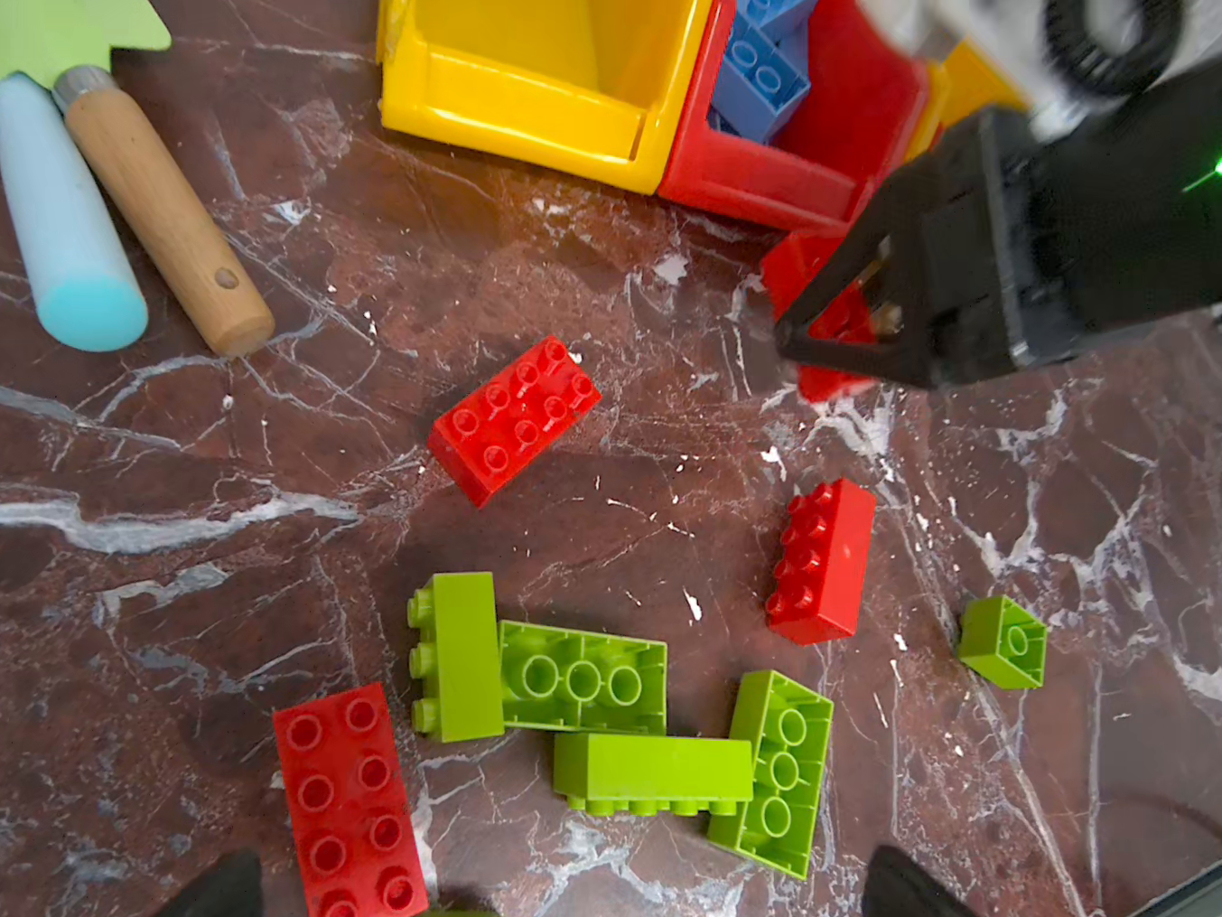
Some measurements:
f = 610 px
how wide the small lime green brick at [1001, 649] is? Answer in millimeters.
Close to 43 mm.
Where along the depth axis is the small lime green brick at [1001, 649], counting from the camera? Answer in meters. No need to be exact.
Around 0.30 m.
